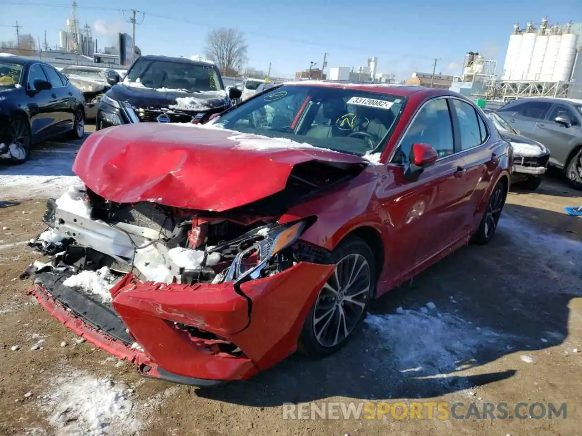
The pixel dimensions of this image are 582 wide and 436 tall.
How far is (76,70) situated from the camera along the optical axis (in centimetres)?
1584

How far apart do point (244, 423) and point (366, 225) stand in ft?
4.54

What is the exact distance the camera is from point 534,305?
414 centimetres

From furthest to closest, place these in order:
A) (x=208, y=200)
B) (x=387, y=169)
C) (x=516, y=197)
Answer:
(x=516, y=197)
(x=387, y=169)
(x=208, y=200)

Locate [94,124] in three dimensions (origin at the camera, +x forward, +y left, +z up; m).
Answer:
(13.38, 5.85, 2.79)

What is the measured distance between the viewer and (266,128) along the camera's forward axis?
373cm

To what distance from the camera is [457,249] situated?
475 cm

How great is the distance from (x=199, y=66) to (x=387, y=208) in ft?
22.3

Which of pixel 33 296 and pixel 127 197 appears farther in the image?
pixel 33 296

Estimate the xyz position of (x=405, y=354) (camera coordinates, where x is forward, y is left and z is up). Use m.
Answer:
(3.09, -0.79, -0.94)

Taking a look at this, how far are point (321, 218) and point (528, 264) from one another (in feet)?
12.0

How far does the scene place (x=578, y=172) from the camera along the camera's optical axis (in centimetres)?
1002

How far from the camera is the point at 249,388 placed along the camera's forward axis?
263cm

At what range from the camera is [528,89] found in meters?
46.6

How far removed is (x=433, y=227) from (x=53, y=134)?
756 centimetres

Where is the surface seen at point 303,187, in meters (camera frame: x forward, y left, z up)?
(2.79, -0.08, 0.19)

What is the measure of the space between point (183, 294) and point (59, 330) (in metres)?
1.43

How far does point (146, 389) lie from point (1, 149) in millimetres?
6145

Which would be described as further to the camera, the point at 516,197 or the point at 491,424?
the point at 516,197

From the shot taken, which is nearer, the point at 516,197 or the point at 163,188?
the point at 163,188

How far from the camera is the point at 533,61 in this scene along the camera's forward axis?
4966cm

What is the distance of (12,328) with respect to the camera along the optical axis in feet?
9.82

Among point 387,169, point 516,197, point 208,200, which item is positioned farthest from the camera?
point 516,197
